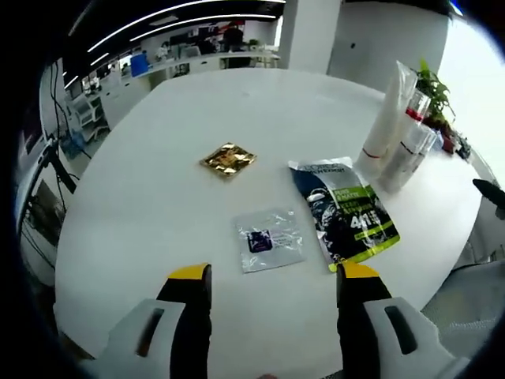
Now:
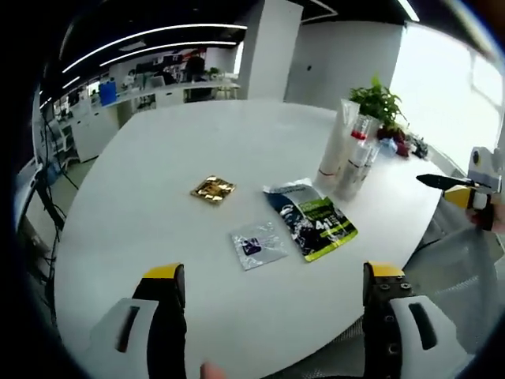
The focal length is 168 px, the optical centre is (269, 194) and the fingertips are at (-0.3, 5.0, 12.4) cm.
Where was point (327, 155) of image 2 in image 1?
[374, 133]
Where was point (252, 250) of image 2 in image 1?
[260, 247]
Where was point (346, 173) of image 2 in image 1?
[395, 158]
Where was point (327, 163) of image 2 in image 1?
[374, 141]
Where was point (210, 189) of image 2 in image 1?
[223, 159]
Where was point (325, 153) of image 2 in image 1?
[372, 130]
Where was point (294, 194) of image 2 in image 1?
[329, 176]
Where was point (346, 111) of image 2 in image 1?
[402, 80]
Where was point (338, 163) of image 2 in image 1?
[386, 144]
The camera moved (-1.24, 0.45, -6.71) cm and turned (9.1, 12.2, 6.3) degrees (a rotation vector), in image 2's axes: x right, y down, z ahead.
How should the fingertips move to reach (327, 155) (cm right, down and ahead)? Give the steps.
Match in image 1: (374, 133)
Lens distortion: too large to triangulate
Depth ≈ 31.1 cm
Right of the camera ≈ 11.5 cm
Down from the camera ≈ -7.5 cm
From the fingertips = (right, down, depth) − fingertips = (11.5, -7.5, 31.1) − (-0.3, 5.0, 12.4) = (11.8, -12.5, 18.7) cm
If I closed now, would that point be between the fingertips? no
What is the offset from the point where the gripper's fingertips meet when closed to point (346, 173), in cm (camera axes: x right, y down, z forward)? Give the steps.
Match in image 1: (395, 158)
Lens distortion: too large to triangulate
Depth ≈ 30.0 cm
Right of the camera ≈ 15.0 cm
Down from the camera ≈ -4.0 cm
From the fingertips = (right, down, depth) − fingertips = (15.0, -4.0, 30.0) − (-0.3, 5.0, 12.4) = (15.3, -9.0, 17.6) cm
If I closed now, would that point be between the fingertips? no
